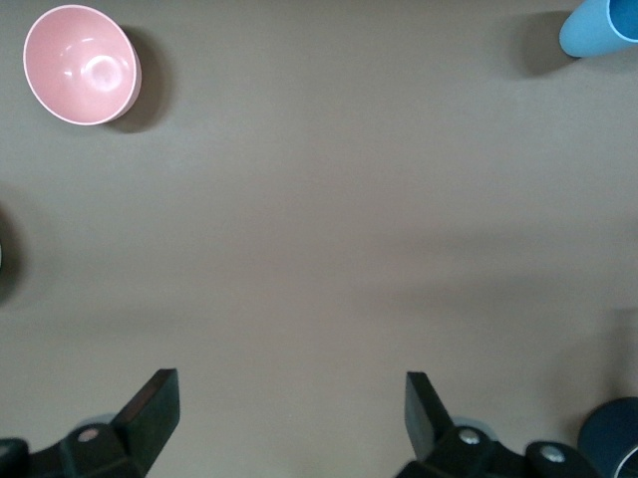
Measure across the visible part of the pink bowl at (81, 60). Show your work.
Actual span ≈ 13.4 cm
Opposite edges: (42, 104), (118, 28)
Span in pixels = sqrt((118 - 42)^2 + (104 - 28)^2) = 107 px
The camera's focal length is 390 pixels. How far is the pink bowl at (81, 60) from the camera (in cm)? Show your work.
Depth = focal length * actual span / span in pixels = 390 * 13.4 / 107 = 48.8 cm
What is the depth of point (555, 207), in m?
0.538
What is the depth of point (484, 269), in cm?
55.6
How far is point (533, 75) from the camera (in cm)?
50.5
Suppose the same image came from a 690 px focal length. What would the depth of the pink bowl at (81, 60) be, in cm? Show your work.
Depth = focal length * actual span / span in pixels = 690 * 13.4 / 107 = 86.4 cm
